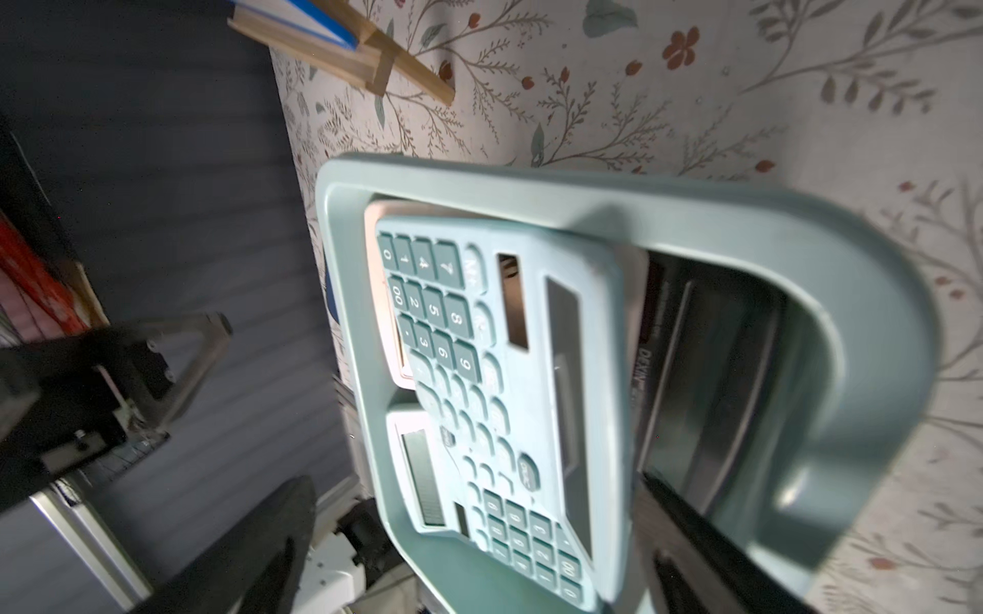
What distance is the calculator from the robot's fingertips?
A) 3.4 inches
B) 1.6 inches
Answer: A
